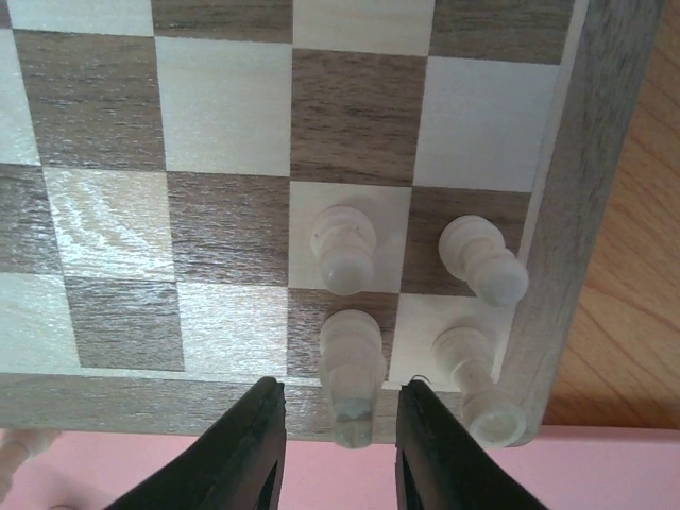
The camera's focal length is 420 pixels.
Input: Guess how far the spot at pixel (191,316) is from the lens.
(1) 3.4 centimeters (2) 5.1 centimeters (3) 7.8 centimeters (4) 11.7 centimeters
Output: 4
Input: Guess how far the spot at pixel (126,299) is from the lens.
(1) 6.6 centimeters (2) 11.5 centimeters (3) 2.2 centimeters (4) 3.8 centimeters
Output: 2
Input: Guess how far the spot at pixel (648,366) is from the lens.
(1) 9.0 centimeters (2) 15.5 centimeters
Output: 2
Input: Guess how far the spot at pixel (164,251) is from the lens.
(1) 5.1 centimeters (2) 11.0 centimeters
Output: 2
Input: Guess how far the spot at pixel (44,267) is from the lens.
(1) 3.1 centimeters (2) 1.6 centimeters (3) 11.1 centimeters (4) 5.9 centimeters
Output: 3
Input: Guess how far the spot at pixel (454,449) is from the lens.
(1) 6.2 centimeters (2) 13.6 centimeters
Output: 1
